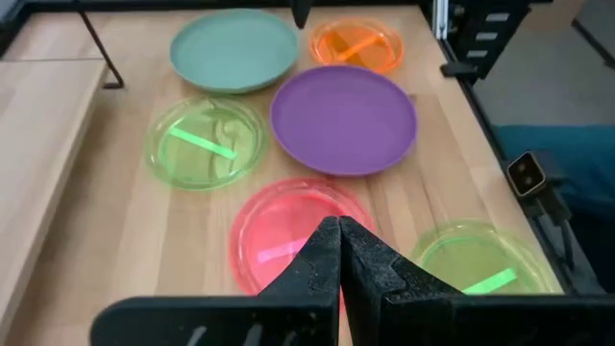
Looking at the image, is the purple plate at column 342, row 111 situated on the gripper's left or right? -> Right, judging by the image.
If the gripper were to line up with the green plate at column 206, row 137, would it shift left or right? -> That's left.
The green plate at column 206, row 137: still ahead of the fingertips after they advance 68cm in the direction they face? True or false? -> False.
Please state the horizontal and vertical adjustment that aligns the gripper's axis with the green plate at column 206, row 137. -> Move the gripper 14.9cm left and 3.8cm down.
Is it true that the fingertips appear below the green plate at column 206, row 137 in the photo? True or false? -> True.
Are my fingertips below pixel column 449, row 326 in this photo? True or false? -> False.
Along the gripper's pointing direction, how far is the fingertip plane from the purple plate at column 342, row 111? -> Approx. 34.7cm.
